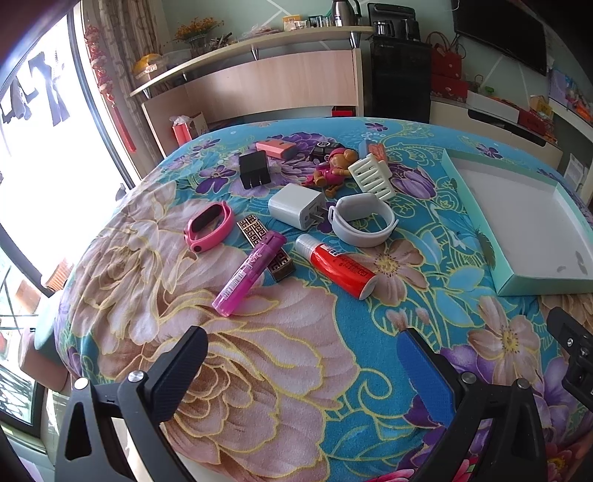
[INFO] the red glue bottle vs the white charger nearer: The red glue bottle.
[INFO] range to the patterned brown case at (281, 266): 18 cm.
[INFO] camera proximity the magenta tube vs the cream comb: The magenta tube.
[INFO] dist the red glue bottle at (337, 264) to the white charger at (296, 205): 8 cm.
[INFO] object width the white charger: 5 cm.
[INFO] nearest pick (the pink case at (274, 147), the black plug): The black plug.
